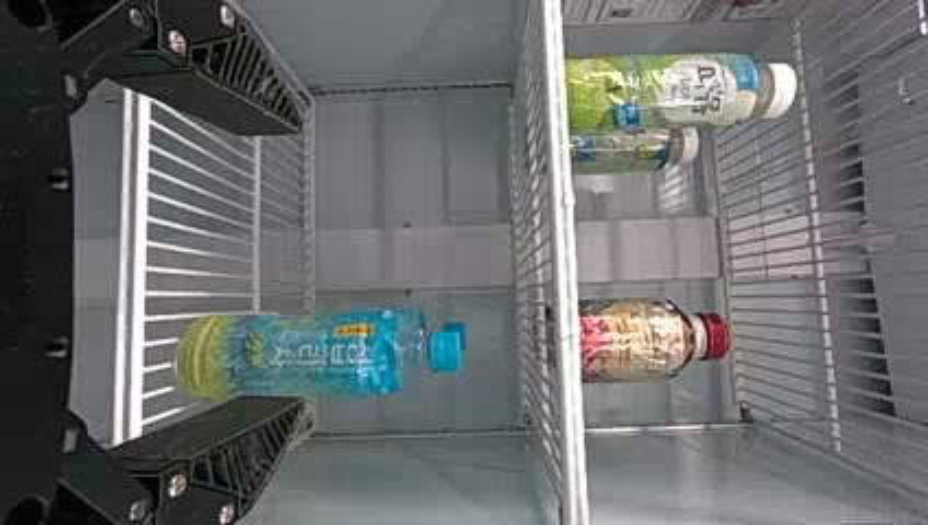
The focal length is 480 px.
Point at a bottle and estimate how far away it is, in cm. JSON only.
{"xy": [335, 355], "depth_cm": 34.0}
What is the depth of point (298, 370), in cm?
34.1
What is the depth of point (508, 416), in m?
0.64
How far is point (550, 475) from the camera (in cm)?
45.5
